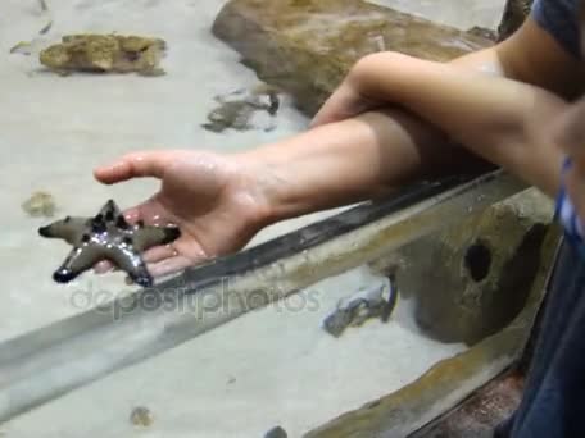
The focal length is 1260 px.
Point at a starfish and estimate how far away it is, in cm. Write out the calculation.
Location: (107, 243)
Edge pixels: (39, 233), (176, 238)
Size in the image = sqrt((176 - 39)^2 + (238 - 233)^2) = 137 px
True size: about 11.1 cm
Depth = focal length * true size / size in the image = 1260 * 11.1 / 137 = 102.1 cm
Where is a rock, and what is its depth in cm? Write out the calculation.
Location: (475, 269)
Edge pixels: (415, 318), (552, 208)
Size in the image = sqrt((552 - 415)^2 + (318 - 208)^2) = 176 px
True size: about 16.0 cm
Depth = focal length * true size / size in the image = 1260 * 16.0 / 176 = 114.5 cm
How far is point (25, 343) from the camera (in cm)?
83.4
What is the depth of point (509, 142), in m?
0.91
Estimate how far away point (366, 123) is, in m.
0.99
